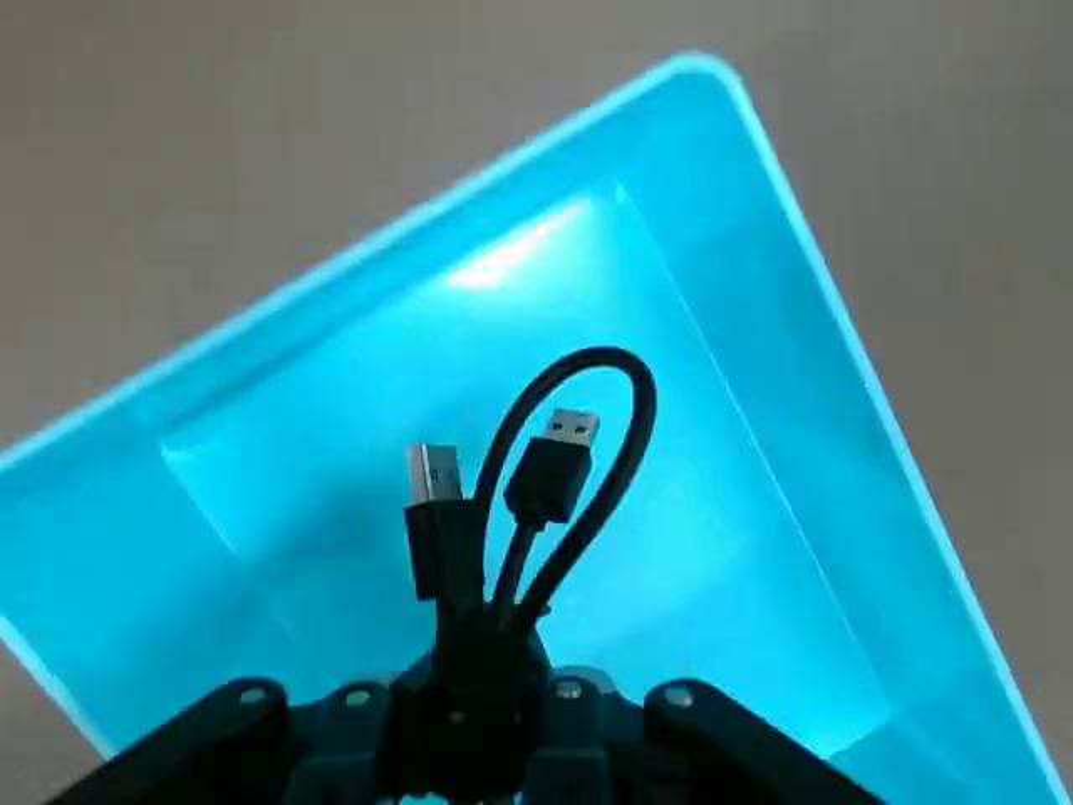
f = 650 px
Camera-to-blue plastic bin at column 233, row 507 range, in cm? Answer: 26.6 centimetres
